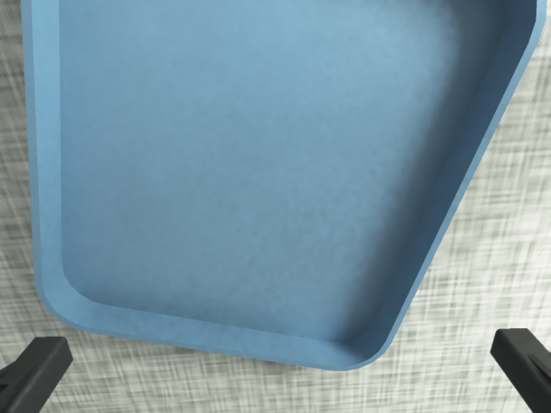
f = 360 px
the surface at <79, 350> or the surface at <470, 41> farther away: surface at <79, 350>
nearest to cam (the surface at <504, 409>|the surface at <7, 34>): surface at <7, 34>
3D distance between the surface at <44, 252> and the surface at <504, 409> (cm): 41.1
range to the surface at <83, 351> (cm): 29.6
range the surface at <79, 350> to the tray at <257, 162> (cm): 22.1
